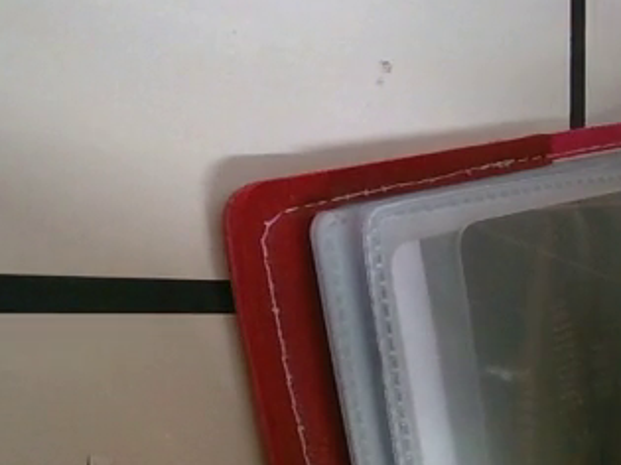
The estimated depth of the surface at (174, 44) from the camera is 91 millimeters.
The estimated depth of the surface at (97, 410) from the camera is 84 millimeters.
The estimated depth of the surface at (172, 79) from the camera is 91 millimeters.
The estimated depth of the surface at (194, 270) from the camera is 91 millimeters.
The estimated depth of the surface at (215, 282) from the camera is 92 millimeters.
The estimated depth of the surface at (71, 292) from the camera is 83 millimeters.
